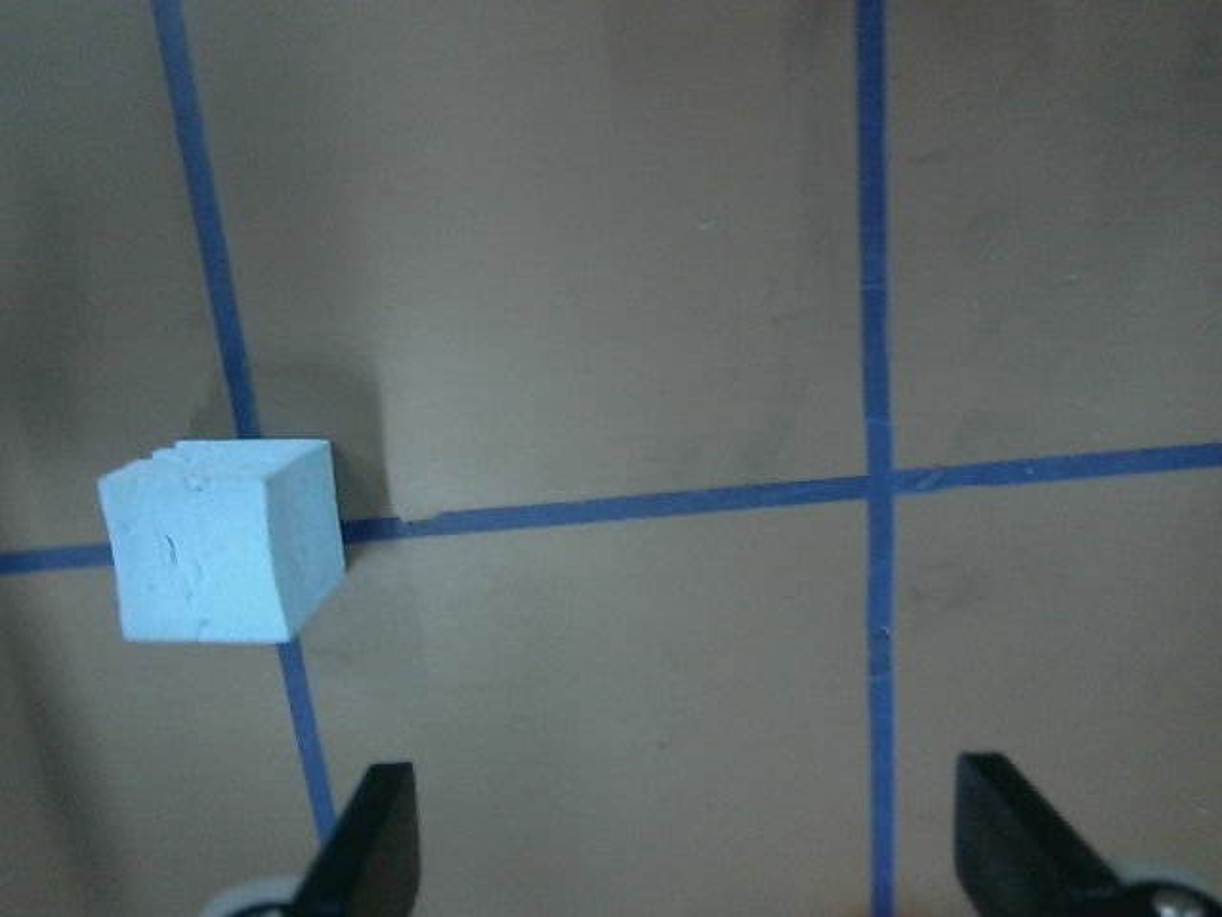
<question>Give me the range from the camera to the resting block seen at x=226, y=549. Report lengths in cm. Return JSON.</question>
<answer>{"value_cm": 29.9}</answer>
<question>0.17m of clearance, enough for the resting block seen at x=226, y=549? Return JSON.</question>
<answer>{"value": true}</answer>
